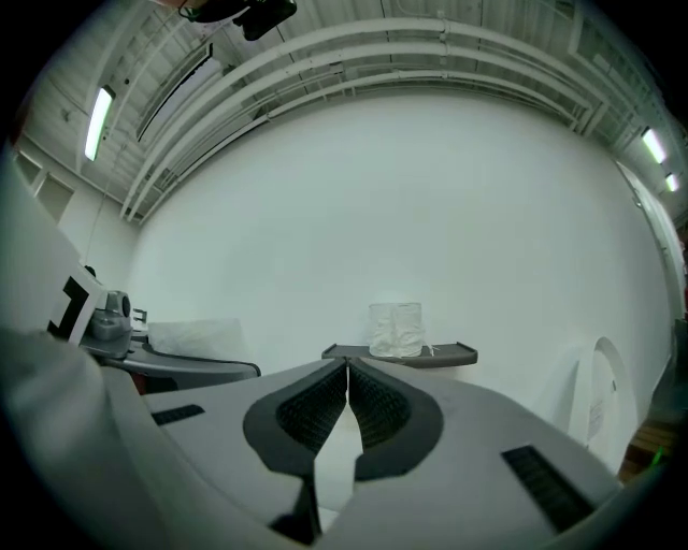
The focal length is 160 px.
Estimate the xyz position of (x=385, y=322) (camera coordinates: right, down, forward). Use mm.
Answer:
(72, 87, 282)

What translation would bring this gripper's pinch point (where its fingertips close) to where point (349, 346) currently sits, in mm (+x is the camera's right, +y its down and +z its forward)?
(17, 118, 261)

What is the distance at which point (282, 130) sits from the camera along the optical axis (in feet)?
2.965

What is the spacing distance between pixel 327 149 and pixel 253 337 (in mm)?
837

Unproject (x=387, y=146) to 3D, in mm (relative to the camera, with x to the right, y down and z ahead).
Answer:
(177, -540, 566)

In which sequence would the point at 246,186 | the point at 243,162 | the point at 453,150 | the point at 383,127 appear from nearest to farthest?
the point at 453,150
the point at 383,127
the point at 246,186
the point at 243,162

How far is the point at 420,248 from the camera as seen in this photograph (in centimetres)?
40.3

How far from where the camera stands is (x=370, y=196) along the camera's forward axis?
49.3 centimetres

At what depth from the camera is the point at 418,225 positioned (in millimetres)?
424

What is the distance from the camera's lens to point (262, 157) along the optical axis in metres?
0.820

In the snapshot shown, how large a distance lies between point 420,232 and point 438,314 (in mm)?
221

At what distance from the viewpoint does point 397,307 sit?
27.8cm

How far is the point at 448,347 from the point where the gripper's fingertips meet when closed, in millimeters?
317

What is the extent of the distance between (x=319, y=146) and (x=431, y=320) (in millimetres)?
882

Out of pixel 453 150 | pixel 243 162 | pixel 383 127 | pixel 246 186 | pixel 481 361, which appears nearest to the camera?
pixel 481 361

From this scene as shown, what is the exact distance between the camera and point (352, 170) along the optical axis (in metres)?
0.557

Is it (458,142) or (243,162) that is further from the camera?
(243,162)

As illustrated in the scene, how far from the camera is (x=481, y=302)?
0.330 metres

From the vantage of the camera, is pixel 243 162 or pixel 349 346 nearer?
pixel 349 346

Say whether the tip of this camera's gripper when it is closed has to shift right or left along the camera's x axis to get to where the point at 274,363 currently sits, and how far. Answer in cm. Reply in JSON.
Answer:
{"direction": "left", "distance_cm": 19.6}

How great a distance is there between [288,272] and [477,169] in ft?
2.528

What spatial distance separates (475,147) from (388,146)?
387 millimetres

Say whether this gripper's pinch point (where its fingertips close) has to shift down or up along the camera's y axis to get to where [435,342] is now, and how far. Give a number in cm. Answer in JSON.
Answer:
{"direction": "down", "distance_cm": 10.5}

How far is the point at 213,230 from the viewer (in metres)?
0.711

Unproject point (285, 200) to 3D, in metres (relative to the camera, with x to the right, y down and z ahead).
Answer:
(-0.240, -0.298, 0.593)

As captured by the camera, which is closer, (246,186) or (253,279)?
(253,279)

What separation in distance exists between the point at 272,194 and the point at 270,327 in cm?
54.7
